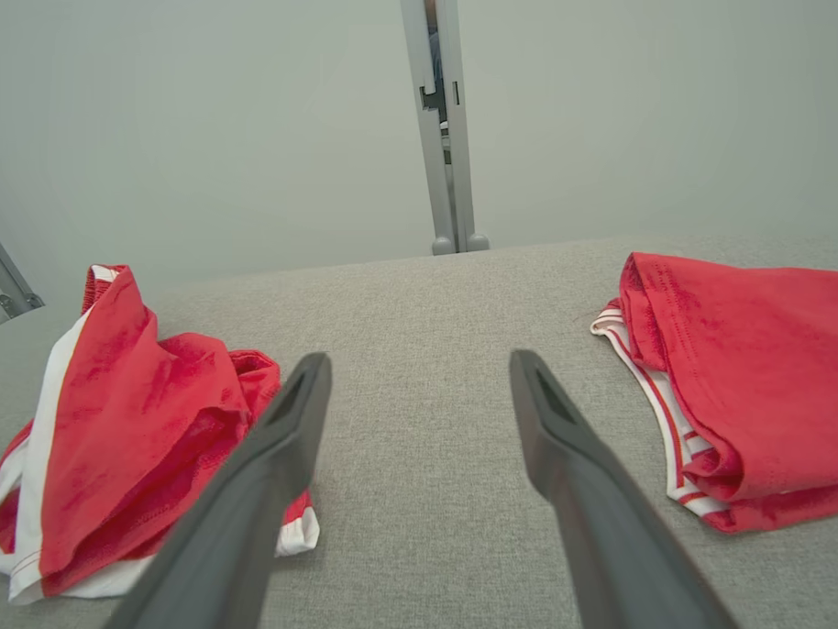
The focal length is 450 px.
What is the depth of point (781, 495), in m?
0.201
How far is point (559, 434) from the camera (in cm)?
8.2
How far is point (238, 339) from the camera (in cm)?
40.5
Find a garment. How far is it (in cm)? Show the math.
Location: (149, 404)
Endpoints: (11, 600), (180, 334)
Size in the image = sqrt((180 - 11)^2 + (600 - 334)^2) = 315 px
True size: about 19.0 cm
Depth = focal length * true size / size in the image = 450 * 19.0 / 315 = 27.1 cm
